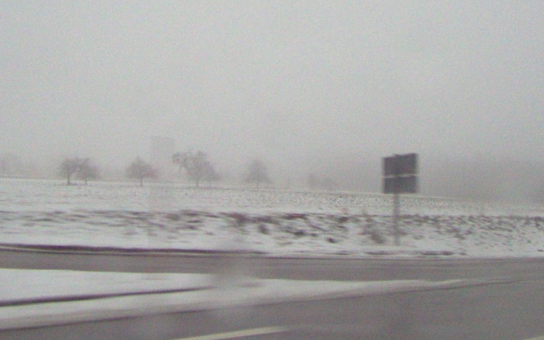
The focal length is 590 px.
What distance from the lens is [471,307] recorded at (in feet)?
28.8

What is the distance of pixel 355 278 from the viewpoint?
1080 cm

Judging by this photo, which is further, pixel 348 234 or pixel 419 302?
pixel 348 234

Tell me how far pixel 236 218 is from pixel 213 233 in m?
1.47

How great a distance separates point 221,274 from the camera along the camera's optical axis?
9.72m

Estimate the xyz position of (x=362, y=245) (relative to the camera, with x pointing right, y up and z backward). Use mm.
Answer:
(2691, -2179, -17895)

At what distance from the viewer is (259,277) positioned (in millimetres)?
10589

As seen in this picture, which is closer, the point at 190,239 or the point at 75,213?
the point at 190,239

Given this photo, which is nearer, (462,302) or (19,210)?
(462,302)

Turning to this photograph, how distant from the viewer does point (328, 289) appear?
31.8 ft

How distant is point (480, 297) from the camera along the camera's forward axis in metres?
9.72

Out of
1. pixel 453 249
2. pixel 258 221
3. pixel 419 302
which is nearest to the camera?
pixel 419 302

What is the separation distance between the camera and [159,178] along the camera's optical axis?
30.4 feet

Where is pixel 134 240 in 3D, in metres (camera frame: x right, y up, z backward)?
(-3.86, -1.89, -16.08)

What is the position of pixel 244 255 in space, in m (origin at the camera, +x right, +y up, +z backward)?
(-0.77, -2.27, -16.14)

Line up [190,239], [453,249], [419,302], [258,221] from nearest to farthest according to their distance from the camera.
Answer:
[419,302], [190,239], [453,249], [258,221]

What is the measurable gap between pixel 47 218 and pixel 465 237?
16.4 meters

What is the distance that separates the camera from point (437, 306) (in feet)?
29.0

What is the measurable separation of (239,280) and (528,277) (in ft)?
21.1

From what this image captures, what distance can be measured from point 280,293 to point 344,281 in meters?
1.73

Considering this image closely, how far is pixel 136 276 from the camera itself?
357 inches

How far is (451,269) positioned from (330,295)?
17.6 ft

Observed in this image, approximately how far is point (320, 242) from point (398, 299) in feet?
27.7
